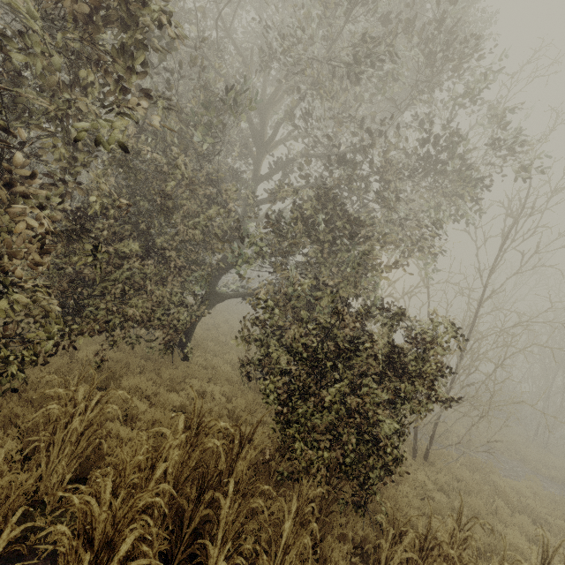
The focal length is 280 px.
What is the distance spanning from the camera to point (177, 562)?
11.6 ft

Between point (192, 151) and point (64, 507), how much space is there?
660 centimetres

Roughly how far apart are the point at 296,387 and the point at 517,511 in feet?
29.5

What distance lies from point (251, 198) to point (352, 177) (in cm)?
288

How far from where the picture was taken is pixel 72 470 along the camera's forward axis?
3.90 metres

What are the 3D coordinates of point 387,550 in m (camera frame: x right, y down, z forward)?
(1.53, 3.89, 4.11)

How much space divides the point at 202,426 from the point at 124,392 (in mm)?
1329

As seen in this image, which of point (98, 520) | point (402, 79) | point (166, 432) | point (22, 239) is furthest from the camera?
point (402, 79)

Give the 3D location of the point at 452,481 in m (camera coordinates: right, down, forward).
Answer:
(5.23, 6.13, 8.70)

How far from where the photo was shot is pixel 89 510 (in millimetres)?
2270

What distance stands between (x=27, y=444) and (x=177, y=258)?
4.75 meters

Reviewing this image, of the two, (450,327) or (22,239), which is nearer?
(22,239)

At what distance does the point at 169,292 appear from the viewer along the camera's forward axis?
770 centimetres

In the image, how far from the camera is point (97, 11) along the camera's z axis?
10.1ft

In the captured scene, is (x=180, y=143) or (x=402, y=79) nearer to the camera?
(x=180, y=143)

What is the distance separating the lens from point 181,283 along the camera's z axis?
9.12 metres

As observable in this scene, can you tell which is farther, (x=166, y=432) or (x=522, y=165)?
(x=522, y=165)

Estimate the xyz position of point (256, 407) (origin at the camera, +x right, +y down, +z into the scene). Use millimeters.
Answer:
(-731, 3505, 7926)

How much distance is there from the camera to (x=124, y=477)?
282cm

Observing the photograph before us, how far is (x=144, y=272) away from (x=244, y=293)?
4553 millimetres

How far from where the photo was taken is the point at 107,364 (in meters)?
7.45

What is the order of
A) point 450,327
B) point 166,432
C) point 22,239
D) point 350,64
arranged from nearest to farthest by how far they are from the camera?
point 22,239 → point 166,432 → point 450,327 → point 350,64

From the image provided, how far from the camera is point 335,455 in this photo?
15.6ft
